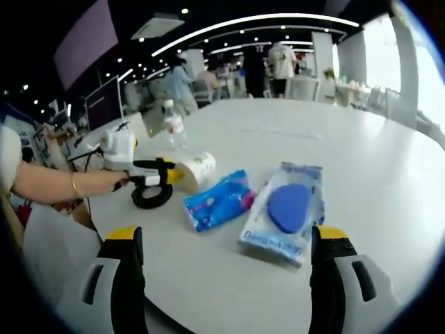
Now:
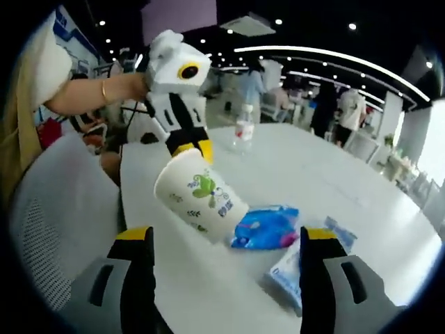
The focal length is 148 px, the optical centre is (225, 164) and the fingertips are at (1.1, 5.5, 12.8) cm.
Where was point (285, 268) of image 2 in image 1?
[256, 227]
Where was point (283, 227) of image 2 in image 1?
[237, 191]
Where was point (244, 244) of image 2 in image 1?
[207, 223]
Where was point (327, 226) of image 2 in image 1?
[284, 171]
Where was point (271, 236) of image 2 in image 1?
[229, 205]
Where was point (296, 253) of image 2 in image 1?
[261, 209]
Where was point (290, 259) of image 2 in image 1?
[257, 216]
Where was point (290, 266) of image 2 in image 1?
[261, 222]
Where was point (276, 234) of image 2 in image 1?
[233, 201]
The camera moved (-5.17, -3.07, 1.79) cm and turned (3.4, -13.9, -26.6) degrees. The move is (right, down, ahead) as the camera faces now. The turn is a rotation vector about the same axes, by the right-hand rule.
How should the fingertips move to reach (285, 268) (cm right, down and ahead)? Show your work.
Match in image 1: (256, 227)
Lens distortion: too large to triangulate
Depth ≈ 17.1 cm
Right of the camera ≈ 9.3 cm
Down from the camera ≈ 16.2 cm
From the fingertips = (right, down, depth) - fingertips = (9.3, 16.2, 17.1) - (1.1, 5.5, 12.8) = (8.2, 10.7, 4.3) cm
Is that point where the fingertips would close? no
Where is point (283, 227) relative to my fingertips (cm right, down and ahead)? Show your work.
Match in image 1: (237, 191)
Lens distortion: too large to triangulate
Depth ≈ 23.4 cm
Right of the camera ≈ 10.4 cm
Down from the camera ≈ 11.4 cm
From the fingertips = (right, down, depth) - fingertips = (10.4, 11.4, 23.4) - (1.1, 5.5, 12.8) = (9.3, 5.9, 10.6) cm
Is that point where the fingertips would close? no
